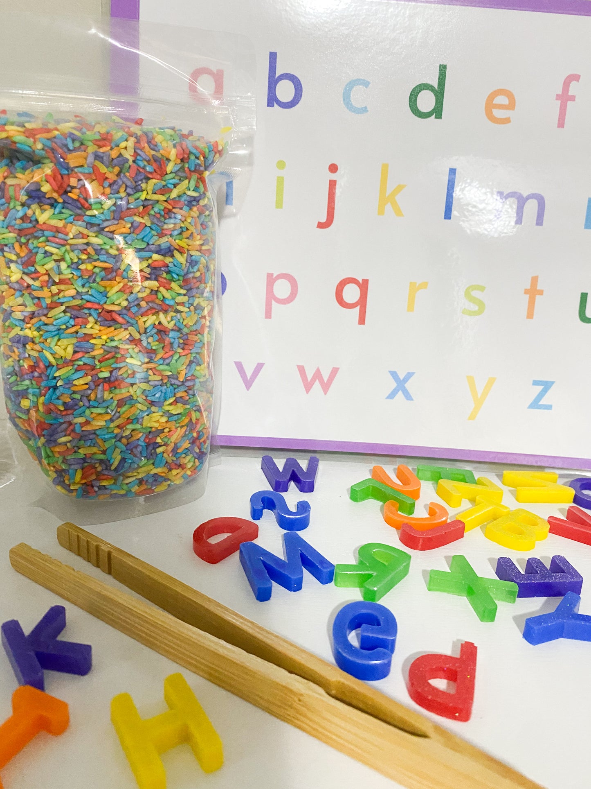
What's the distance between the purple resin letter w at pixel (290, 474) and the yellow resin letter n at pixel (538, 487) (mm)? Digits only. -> 111
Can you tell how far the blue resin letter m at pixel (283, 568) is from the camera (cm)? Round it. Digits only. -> 31
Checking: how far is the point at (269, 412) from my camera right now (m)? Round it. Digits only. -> 0.40
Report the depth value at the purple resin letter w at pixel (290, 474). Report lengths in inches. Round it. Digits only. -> 15
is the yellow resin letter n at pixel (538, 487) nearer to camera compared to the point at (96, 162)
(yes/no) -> no
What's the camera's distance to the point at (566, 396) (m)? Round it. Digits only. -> 0.39
